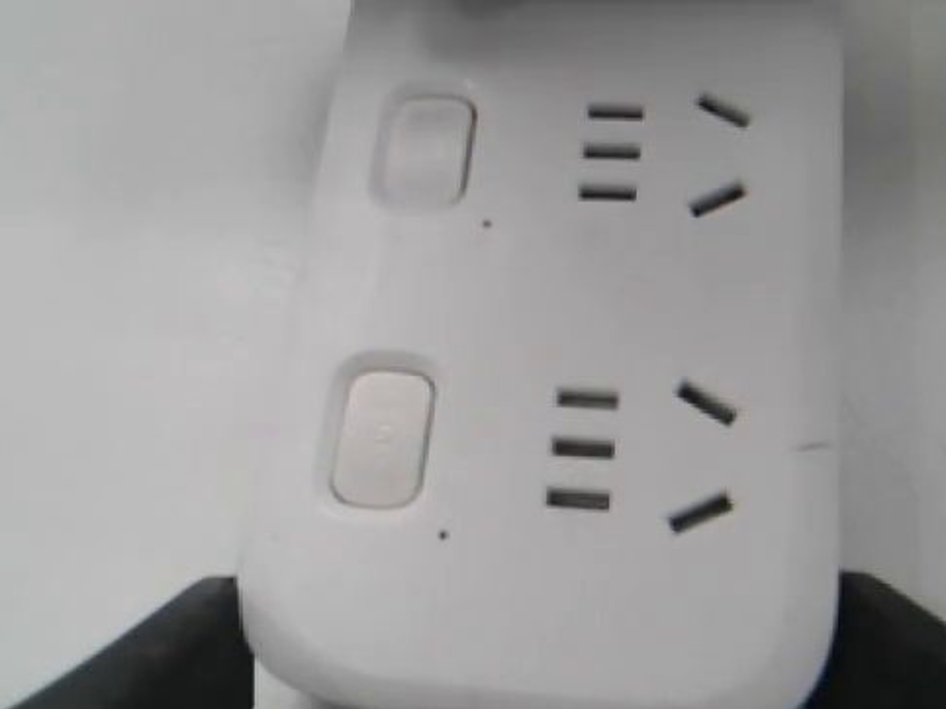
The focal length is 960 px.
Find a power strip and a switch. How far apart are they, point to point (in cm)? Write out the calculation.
Power strip: pixel (545, 518), depth ≈ 11.2 cm
Switch: pixel (384, 429), depth ≈ 11.8 cm
Difference in the image plane ≈ 2.2 cm
Depth difference = 11.8 − 11.2 = 0.6 cm
Straight-line distance = √(difference in the image plane² + depth difference²) = √(2.2² + 0.6²) = 2.3 cm
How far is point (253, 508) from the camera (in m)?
0.12
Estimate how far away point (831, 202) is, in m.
0.12
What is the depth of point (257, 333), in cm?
15.9
